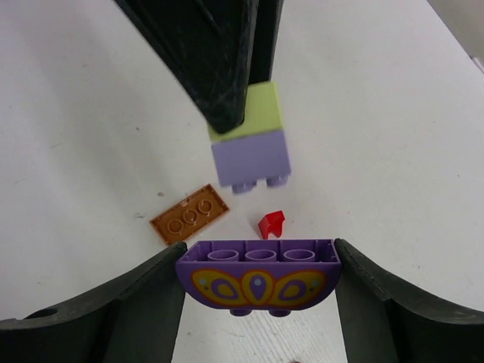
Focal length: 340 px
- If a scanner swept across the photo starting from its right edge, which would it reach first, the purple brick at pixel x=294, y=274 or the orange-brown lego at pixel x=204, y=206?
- The purple brick
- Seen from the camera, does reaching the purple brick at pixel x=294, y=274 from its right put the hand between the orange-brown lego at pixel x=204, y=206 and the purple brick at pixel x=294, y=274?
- No
